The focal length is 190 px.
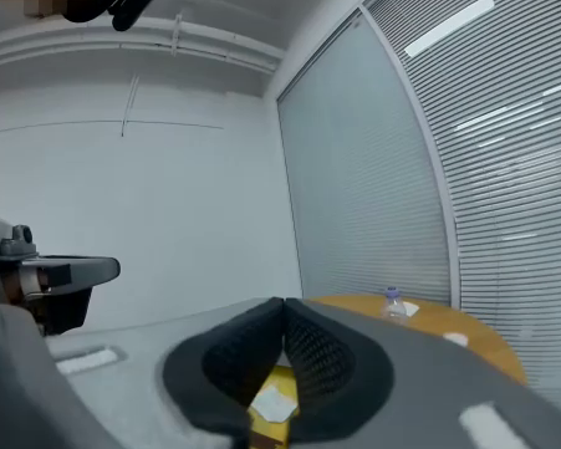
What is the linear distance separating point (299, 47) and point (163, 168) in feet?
5.198

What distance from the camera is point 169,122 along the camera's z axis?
1.410 metres

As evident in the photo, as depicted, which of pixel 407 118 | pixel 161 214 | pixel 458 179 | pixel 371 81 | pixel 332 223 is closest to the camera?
pixel 458 179

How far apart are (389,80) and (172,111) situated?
177.0cm

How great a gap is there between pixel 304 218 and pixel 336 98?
2.912 feet

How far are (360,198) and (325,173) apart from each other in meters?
0.329

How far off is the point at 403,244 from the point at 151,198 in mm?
1678

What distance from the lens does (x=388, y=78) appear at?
709 millimetres

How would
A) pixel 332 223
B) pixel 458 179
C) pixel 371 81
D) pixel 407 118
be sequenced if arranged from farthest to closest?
pixel 332 223 → pixel 371 81 → pixel 407 118 → pixel 458 179

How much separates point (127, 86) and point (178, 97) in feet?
1.804

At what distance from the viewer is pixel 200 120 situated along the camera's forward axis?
1.541 metres

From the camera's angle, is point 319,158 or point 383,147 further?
point 319,158

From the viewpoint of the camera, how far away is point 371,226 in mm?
941

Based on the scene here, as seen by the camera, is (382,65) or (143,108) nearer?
(382,65)

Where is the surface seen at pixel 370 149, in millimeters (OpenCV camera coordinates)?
(479, -391, 890)

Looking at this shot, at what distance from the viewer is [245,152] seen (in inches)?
66.62

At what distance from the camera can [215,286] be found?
1400 millimetres

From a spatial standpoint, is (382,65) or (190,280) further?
(190,280)

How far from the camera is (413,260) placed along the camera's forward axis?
748 millimetres

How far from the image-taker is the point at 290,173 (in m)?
1.558

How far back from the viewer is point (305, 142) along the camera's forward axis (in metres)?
1.351

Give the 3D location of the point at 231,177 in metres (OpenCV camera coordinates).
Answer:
(-0.431, -0.413, 1.596)

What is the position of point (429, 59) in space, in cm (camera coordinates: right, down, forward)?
(67.3, -72.3, 50.7)
